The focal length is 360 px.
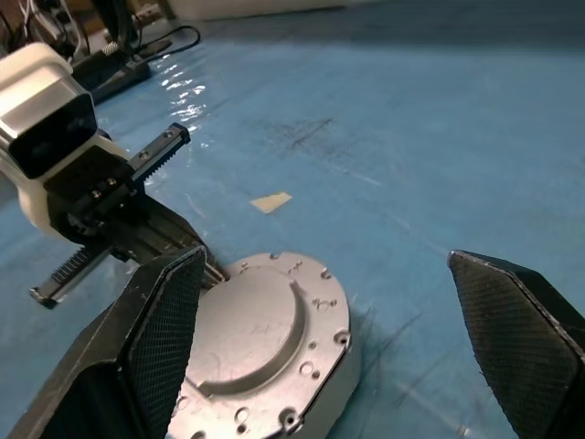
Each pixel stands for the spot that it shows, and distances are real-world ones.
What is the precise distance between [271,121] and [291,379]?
0.326 m

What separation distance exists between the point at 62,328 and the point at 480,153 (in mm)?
322

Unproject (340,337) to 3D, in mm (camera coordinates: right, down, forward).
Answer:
(20, 45, 141)

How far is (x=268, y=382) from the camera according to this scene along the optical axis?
133mm

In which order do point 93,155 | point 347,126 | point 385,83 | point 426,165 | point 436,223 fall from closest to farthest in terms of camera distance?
point 93,155, point 436,223, point 426,165, point 347,126, point 385,83

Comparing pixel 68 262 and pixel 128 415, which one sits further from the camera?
pixel 68 262

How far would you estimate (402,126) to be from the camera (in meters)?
0.321

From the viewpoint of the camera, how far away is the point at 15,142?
141mm

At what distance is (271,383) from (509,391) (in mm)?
82

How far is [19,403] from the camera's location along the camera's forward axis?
0.215 metres

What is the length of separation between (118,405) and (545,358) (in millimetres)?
75

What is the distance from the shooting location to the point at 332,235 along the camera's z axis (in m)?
0.244

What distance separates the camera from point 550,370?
0.063m

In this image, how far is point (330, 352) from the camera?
0.135 m

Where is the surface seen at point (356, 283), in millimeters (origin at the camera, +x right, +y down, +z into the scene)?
(39, 36, 208)

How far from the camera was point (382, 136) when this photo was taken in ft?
1.041

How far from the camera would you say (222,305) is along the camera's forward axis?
15.7 cm

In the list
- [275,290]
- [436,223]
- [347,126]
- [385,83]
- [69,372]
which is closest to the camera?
[69,372]

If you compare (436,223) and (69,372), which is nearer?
(69,372)

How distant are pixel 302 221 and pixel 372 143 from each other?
10.6 cm

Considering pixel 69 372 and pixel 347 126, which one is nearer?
pixel 69 372

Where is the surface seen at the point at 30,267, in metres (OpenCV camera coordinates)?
(-0.234, 0.041, 0.323)
